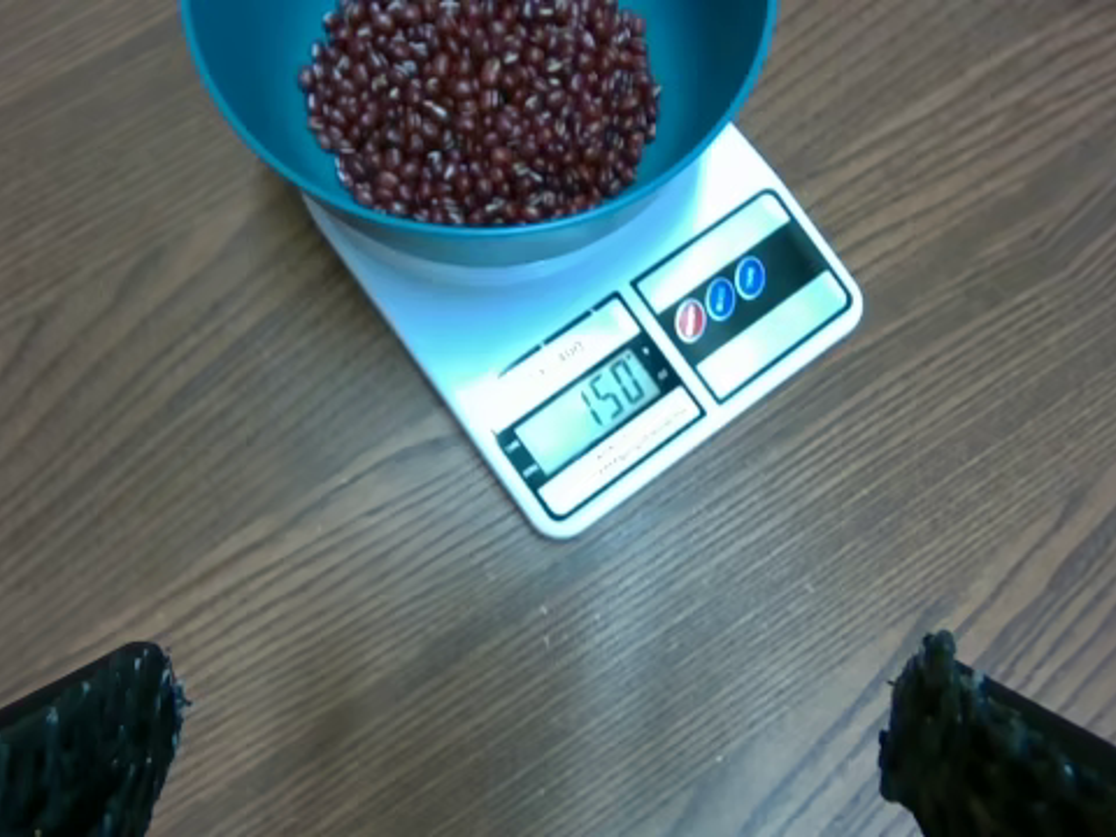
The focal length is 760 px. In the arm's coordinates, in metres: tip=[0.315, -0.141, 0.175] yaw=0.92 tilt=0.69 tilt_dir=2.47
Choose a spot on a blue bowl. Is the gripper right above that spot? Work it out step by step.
Blue bowl: pixel (252, 36)
Going straight down, the gripper lands at: (536, 632)
Gap right in the picture ~ -0.090 m
Gap up in the picture ~ 0.181 m
Picture right, in the arm's axes = (cos(yaw), sin(yaw)) = (cos(0.92), sin(0.92)) = (0.606, 0.796)
Picture up, in the arm's axes = (-sin(yaw), cos(yaw)) = (-0.796, 0.606)
Move = gap right * picture right + gap up * picture up = -0.090 * (0.606, 0.796) + 0.181 * (-0.796, 0.606) = (-0.199, 0.038) m
New position = tip + move = (0.315, -0.141) + (-0.199, 0.038) = (0.116, -0.103) m
Length of the move = sqrt((-0.199)**2 + 0.038**2) = 0.203 m
Lined up (within 0.02 m)? 0.203 >= 0.02, so no
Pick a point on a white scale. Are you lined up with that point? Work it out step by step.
White scale: pixel (598, 352)
Going straight down, the gripper lands at: (536, 632)
Gap right in the picture ~ 0.022 m
Gap up in the picture ~ 0.098 m
Picture right, in the arm's axes = (cos(yaw), sin(yaw)) = (cos(0.92), sin(0.92)) = (0.606, 0.796)
Picture up, in the arm's axes = (-sin(yaw), cos(yaw)) = (-0.796, 0.606)
Move = gap right * picture right + gap up * picture up = 0.022 * (0.606, 0.796) + 0.098 * (-0.796, 0.606) = (-0.065, 0.077) m
New position = tip + move = (0.315, -0.141) + (-0.065, 0.077) = (0.250, -0.064) m
Length of the move = sqrt((-0.065)**2 + 0.077**2) = 0.101 m
Lined up (within 0.02 m)? 0.101 >= 0.02, so no
